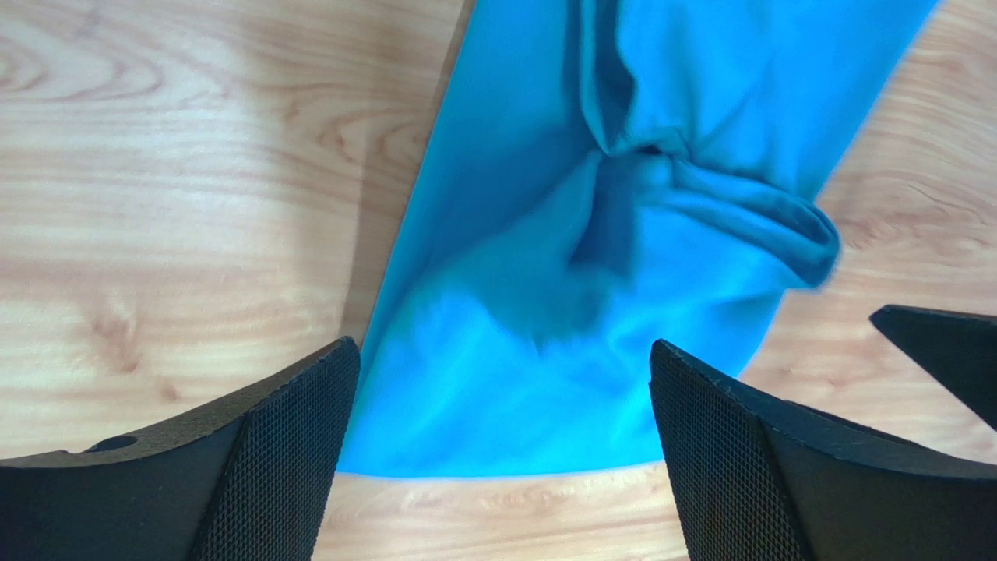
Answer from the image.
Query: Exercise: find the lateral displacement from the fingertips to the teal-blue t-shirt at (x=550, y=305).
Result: right: 0.020 m
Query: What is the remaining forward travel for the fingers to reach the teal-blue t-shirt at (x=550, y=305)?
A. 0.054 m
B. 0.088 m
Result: A
